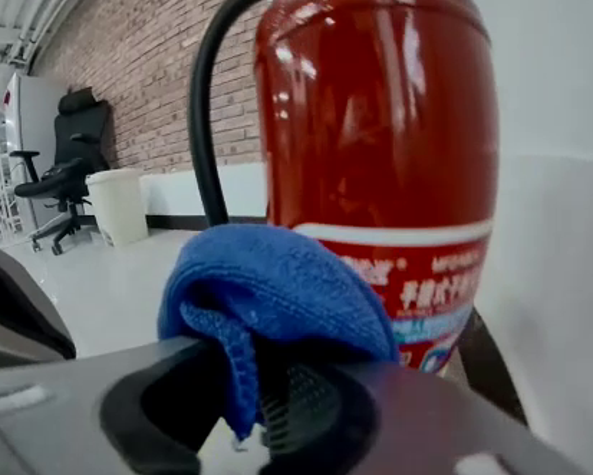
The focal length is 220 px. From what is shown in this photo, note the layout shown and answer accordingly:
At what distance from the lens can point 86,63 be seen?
3.225 feet

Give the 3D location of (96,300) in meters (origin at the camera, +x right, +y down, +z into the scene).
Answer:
(-0.585, 0.205, 0.469)

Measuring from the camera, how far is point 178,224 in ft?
3.785

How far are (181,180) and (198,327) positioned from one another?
48.31 inches

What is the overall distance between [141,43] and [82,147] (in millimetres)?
806

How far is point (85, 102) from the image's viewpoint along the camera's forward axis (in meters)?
0.935

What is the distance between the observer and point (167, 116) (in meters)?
0.996

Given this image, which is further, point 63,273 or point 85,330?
point 63,273

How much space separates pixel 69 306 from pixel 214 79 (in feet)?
3.758

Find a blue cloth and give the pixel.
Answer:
(273, 287)

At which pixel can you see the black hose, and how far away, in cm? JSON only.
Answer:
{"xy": [203, 99], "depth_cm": 9.6}

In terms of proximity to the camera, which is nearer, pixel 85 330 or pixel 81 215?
pixel 85 330

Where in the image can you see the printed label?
(415, 279)

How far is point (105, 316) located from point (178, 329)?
0.571 metres

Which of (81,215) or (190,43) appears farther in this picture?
(81,215)

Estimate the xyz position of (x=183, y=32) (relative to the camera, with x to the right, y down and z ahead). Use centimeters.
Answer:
(-56.1, -113.9, 79.0)

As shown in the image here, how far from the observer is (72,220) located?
941 millimetres

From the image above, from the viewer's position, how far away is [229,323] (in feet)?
0.284

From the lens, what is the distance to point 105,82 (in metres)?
1.009

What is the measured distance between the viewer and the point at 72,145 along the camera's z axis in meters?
0.917
